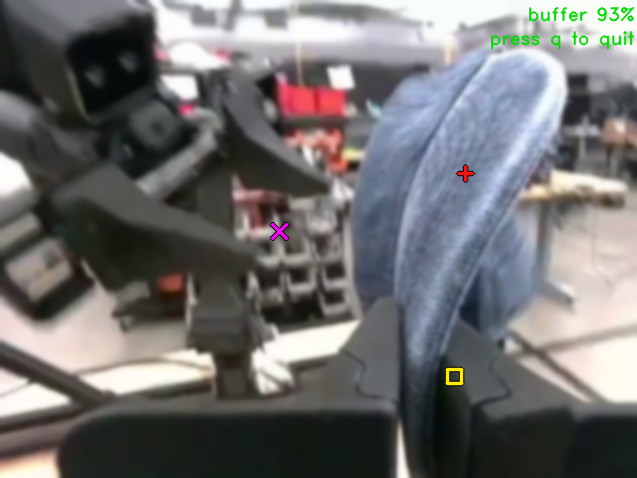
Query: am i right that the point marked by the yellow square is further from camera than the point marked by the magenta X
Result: no
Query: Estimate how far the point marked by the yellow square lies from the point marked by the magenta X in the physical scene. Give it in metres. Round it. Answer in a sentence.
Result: The distance from the point marked by the magenta X to the point marked by the yellow square is 2.2 m.
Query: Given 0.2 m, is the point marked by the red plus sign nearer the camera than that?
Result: yes
